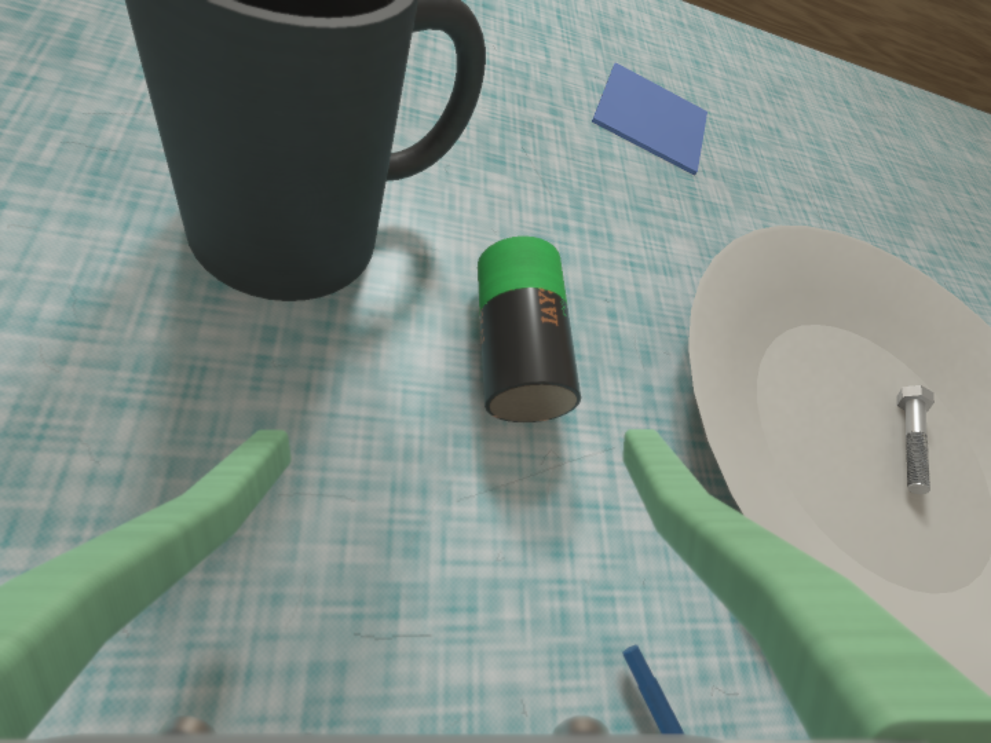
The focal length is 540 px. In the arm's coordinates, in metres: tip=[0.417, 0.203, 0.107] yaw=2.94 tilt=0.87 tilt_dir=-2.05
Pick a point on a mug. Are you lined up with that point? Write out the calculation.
Mug: pixel (292, 127)
Where the gripper would land if it went straight down: (414, 507)
Error right in the picture ≈ -0.049 m
Error up in the picture ≈ 0.071 m
Picture right, in the arm's axes = (cos(yaw), sin(yaw)) = (cos(2.94), sin(2.94)) = (-0.980, 0.200)
Picture up, in the arm's axes = (-sin(yaw), cos(yaw)) = (-0.200, -0.980)
Move = error right * picture right + error up * picture up = -0.049 * (-0.980, 0.200) + 0.071 * (-0.200, -0.980) = (0.034, -0.079) m
Target = tip + move = (0.417, 0.203) + (0.034, -0.079) = (0.451, 0.124) m
Length of the move = sqrt(0.034^2 + (-0.079)^2) = 0.086 m
Lined up (within 0.02 m)? 0.086 >= 0.02, so no
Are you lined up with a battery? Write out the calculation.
Battery: pixel (526, 332)
Where the gripper would land if it went straight down: (414, 507)
Error right in the picture ≈ 0.028 m
Error up in the picture ≈ 0.053 m
Picture right, in the arm's axes = (cos(yaw), sin(yaw)) = (cos(2.94), sin(2.94)) = (-0.980, 0.200)
Picture up, in the arm's axes = (-sin(yaw), cos(yaw)) = (-0.200, -0.980)
Move = error right * picture right + error up * picture up = 0.028 * (-0.980, 0.200) + 0.053 * (-0.200, -0.980) = (-0.038, -0.046) m
Target = tip + move = (0.417, 0.203) + (-0.038, -0.046) = (0.379, 0.157) m
Length of the move = sqrt((-0.038)^2 + (-0.046)^2) = 0.060 m
Lined up (within 0.02 m)? 0.060 >= 0.02, so no
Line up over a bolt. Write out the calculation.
Bolt: pixel (917, 435)
Where the gripper would land if it went straight down: (414, 507)
Error right in the picture ≈ 0.224 m
Error up in the picture ≈ 0.048 m
Picture right, in the arm's axes = (cos(yaw), sin(yaw)) = (cos(2.94), sin(2.94)) = (-0.980, 0.200)
Picture up, in the arm's axes = (-sin(yaw), cos(yaw)) = (-0.200, -0.980)
Move = error right * picture right + error up * picture up = 0.224 * (-0.980, 0.200) + 0.048 * (-0.200, -0.980) = (-0.229, -0.002) m
Target = tip + move = (0.417, 0.203) + (-0.229, -0.002) = (0.188, 0.201) m
Length of the move = sqrt((-0.229)^2 + (-0.002)^2) = 0.229 m
Already lined up (within 0.02 m)? 0.229 >= 0.02, so no
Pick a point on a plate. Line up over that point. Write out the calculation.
Plate: pixel (836, 423)
Where the gripper would land if it went straight down: (414, 507)
Error right in the picture ≈ 0.187 m
Error up in the picture ≈ 0.053 m
Picture right, in the arm's axes = (cos(yaw), sin(yaw)) = (cos(2.94), sin(2.94)) = (-0.980, 0.200)
Picture up, in the arm's axes = (-sin(yaw), cos(yaw)) = (-0.200, -0.980)
Move = error right * picture right + error up * picture up = 0.187 * (-0.980, 0.200) + 0.053 * (-0.200, -0.980) = (-0.194, -0.015) m
Target = tip + move = (0.417, 0.203) + (-0.194, -0.015) = (0.223, 0.188) m
Length of the move = sqrt((-0.194)^2 + (-0.015)^2) = 0.195 m
Already lined up (within 0.02 m)? 0.195 >= 0.02, so no
